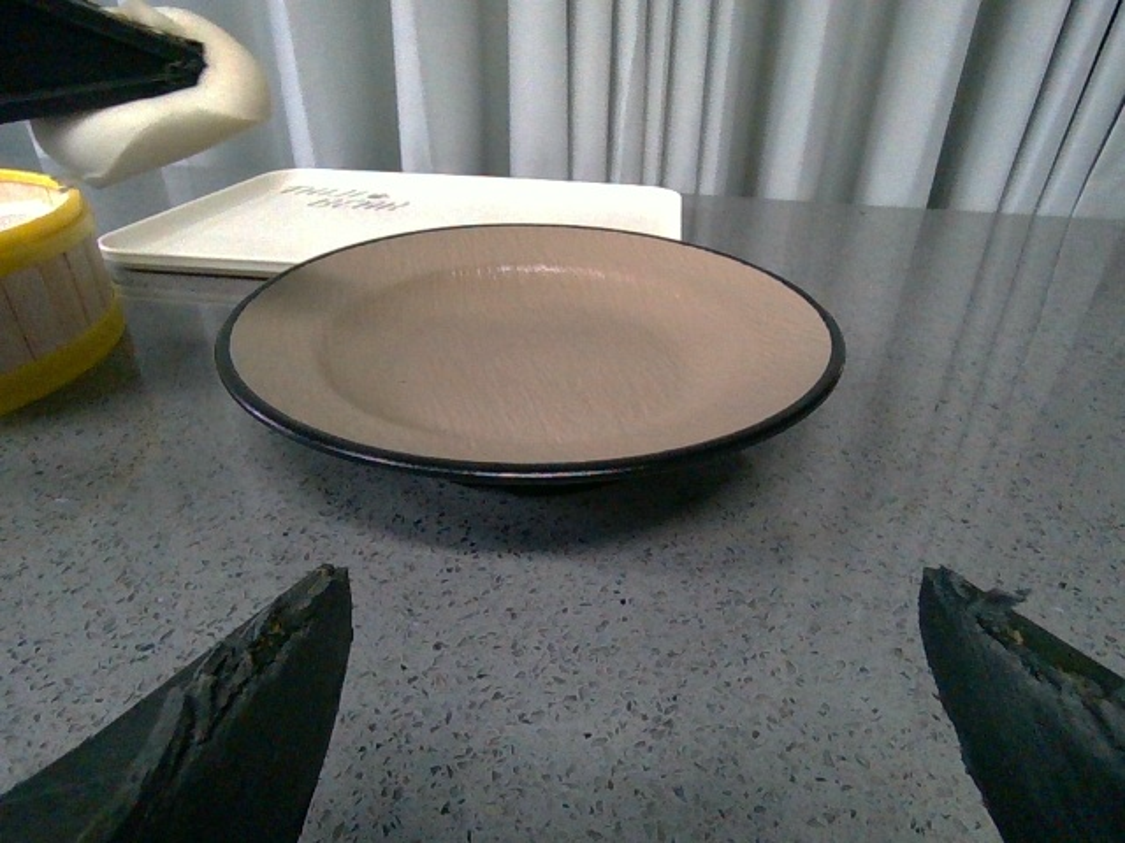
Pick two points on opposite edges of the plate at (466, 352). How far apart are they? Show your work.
Actual size ≈ 20.4 cm
Edges: (217, 354), (842, 354)
Apparent size = 842 − 217 = 625 px
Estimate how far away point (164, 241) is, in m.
0.50
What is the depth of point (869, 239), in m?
0.55
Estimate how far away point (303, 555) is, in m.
0.21
